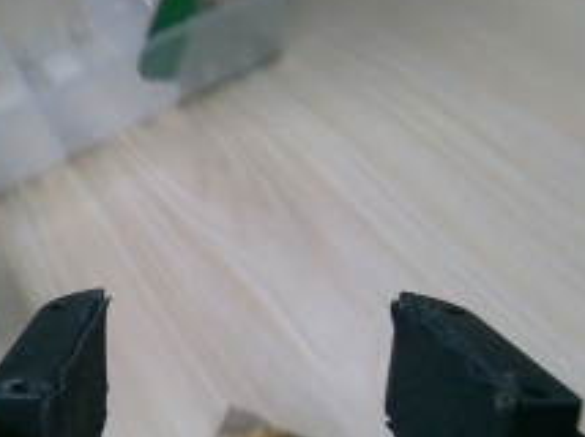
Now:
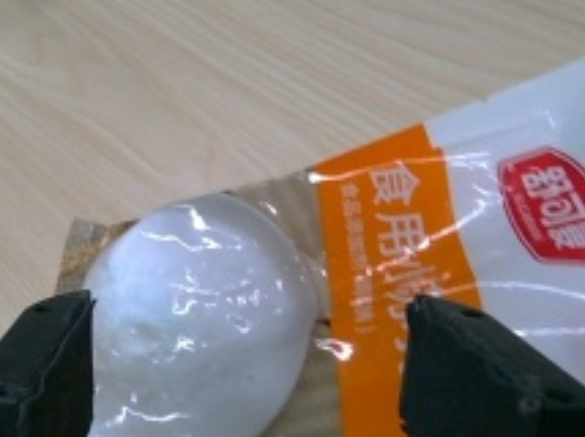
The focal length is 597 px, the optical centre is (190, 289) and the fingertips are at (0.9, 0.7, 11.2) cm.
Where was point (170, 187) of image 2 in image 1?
[332, 381]
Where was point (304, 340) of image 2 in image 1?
out of view
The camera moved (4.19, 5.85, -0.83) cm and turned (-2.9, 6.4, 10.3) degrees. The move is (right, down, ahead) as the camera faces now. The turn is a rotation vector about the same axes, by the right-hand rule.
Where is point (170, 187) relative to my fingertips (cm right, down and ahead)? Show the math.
Same point in image 1: (332, 381)
Lens distortion: small
Without the rotation = (332, 381) rotated by (2.9, -6.4, -10.3) degrees = (274, 329)
Shift in y = 329 - 187 = 142 px
Pixels from centre = 329 - 289 = 40 px
Depth = (focal length × move down - pixels from centre × move ahead) / shift = (597 × 5.85 - 40 × (-0.83)) / 142 = (3492.45 - (-33.2)) / 142 = 3525.65 / 142 = 24.8 cm
Right of the camera = (x - centre x) × depth / focal length = (170 - 190) × 24.8 / 597 = -0.8 cm
Down from the camera = (y - centre y) × depth / focal length = (187 - 289) × 24.8 / 597 = -4.2 cm
From the fingertips = (right, down, depth) - fingertips = (-0.8, -4.2, 24.8) - (0.9, 0.7, 11.2) = (-1.7, -4.9, 13.6) cm
Would the fingertips close on that exact spot? no
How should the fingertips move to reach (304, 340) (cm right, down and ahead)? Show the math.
Same point in image 1: out of view, so can't triangulate
Depth ≈ 15.5 cm
Right of the camera = (x - centre x) × depth / focal length = (304 - 190) × 15.5 / 597 = 3.0 cm
Down from the camera = (y - centre y) × depth / focal length = (340 - 289) × 15.5 / 597 = 1.3 cm
From the fingertips = (right, down, depth) - fingertips = (3.0, 1.3, 15.5) - (0.9, 0.7, 11.2) = (2.1, 0.6, 4.3) cm
Would the fingertips close on that exact spot? no
